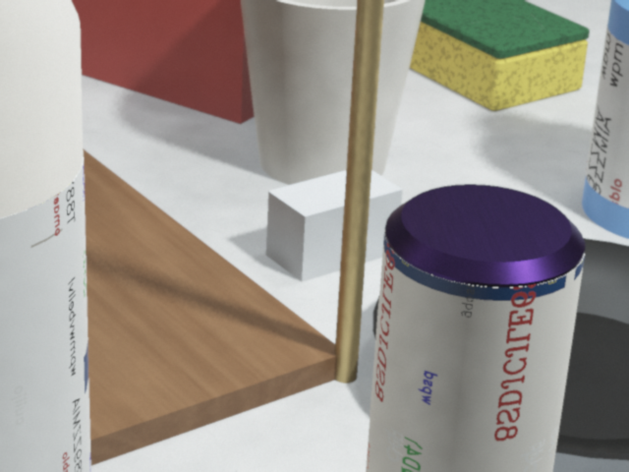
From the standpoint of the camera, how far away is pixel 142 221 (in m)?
0.662

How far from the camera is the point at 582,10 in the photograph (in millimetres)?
969

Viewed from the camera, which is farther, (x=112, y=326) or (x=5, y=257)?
(x=112, y=326)

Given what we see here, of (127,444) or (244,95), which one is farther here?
(244,95)

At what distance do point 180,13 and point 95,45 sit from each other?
0.064 m

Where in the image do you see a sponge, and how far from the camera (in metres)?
(499, 51), 0.799 metres

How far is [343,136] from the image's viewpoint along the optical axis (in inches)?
27.76

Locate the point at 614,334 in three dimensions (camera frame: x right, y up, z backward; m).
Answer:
(0.119, -0.039, -0.610)

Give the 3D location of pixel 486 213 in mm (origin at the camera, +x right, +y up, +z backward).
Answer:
(46, 6, -409)

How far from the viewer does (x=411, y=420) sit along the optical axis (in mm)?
410

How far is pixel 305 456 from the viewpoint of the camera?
0.535 m

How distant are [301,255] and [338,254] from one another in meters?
0.019

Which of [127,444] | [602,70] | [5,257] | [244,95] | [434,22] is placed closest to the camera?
[5,257]

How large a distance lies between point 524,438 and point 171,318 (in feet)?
0.705

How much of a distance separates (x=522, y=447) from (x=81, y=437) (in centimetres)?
11.9

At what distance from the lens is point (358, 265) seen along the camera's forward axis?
55.4 centimetres

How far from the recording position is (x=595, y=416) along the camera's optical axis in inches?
21.98

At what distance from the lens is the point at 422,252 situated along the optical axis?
39.1 cm
